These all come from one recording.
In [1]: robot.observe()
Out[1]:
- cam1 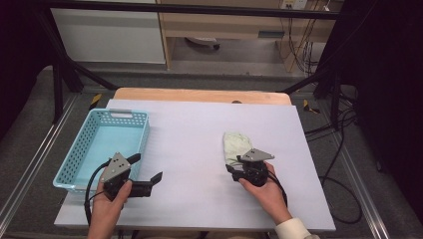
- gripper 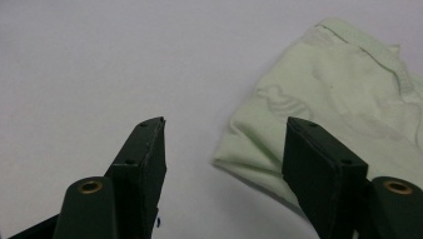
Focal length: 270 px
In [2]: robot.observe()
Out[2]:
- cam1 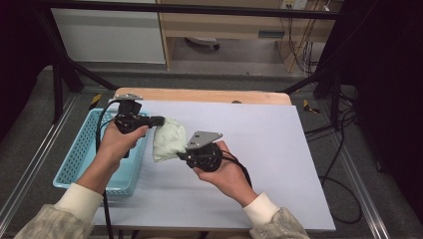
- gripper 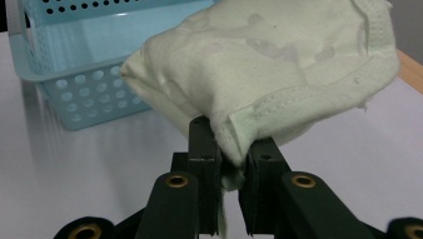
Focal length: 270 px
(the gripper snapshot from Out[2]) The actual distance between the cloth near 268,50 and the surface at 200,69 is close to 2.8 cm.
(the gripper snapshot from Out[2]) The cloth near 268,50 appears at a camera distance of 10.5 cm.
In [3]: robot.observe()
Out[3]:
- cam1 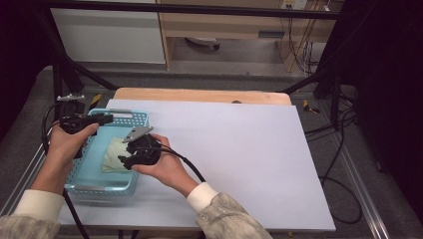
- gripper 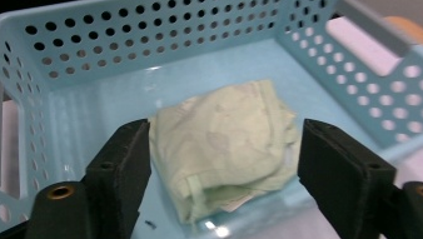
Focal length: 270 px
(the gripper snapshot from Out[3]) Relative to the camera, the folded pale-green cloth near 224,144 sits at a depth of 21.0 cm.
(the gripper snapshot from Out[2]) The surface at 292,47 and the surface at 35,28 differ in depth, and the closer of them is the surface at 292,47.
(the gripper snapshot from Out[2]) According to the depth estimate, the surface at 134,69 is 12.9 cm from the camera.
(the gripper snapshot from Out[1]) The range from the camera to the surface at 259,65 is 19.1 cm.
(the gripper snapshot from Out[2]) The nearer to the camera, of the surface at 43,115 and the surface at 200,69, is the surface at 200,69.
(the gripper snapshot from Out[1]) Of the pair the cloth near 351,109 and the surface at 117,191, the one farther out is the cloth near 351,109.
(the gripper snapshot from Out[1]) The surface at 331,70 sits 16.1 cm from the camera.
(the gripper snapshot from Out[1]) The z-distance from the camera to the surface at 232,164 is 13.9 cm.
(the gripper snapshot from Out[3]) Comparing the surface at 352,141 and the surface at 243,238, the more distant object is the surface at 243,238.
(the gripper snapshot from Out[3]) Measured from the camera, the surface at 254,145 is 21.9 cm away.
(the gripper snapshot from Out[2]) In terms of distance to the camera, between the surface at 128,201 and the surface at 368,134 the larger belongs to the surface at 368,134.
